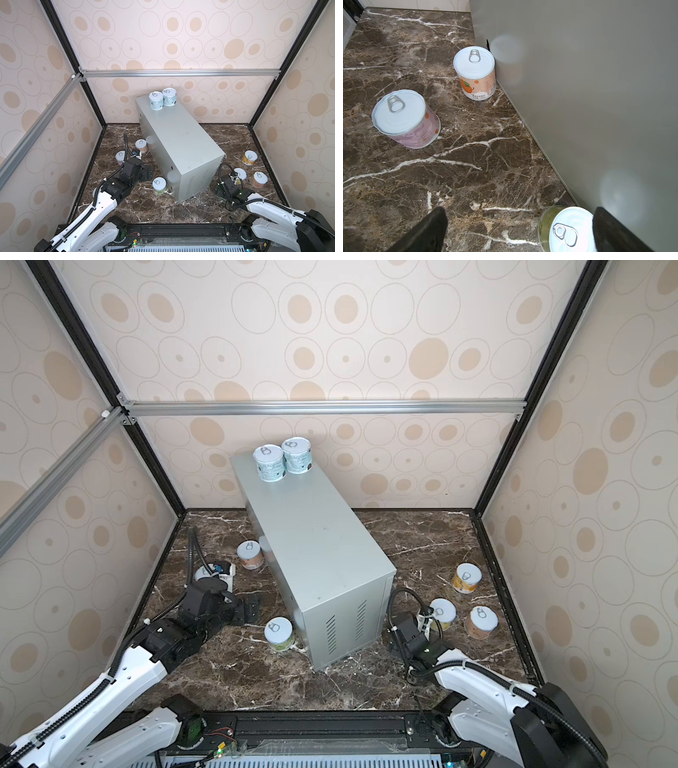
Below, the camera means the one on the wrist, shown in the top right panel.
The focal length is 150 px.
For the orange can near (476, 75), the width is 67 mm.
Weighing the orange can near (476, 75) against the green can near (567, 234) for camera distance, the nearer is the green can.
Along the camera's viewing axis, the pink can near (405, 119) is 224 mm out.
